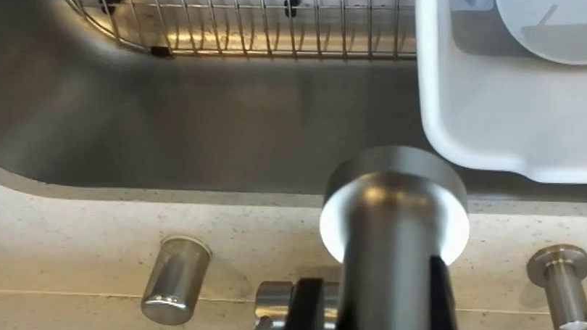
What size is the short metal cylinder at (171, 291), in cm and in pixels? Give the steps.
Physical span ≈ 7.7 cm
Opposite edges: (161, 323), (190, 237)
Span in the image = √((190 - 161)² + (323 - 237)²) = 91 px
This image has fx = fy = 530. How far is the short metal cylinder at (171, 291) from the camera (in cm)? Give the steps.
Depth = focal length · physical span / span in the image = 530 · 7.7 / 91 = 44.8 cm
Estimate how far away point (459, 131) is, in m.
0.425
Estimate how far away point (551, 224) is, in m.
0.423
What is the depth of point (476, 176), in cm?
44.4
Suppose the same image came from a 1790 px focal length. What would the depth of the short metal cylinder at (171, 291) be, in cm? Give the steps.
Depth = focal length · physical span / span in the image = 1790 · 7.7 / 91 = 151.5 cm
